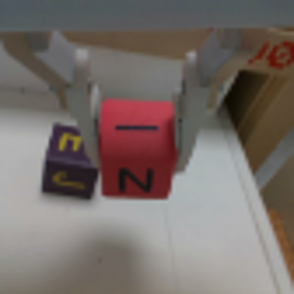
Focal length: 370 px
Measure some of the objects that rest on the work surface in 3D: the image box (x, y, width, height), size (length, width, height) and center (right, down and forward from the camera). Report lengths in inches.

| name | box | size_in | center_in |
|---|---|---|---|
| purple letter block | [42, 122, 56, 78] | [1.4, 1.3, 1.4] | [-2.0, 0.4, 10.0] |

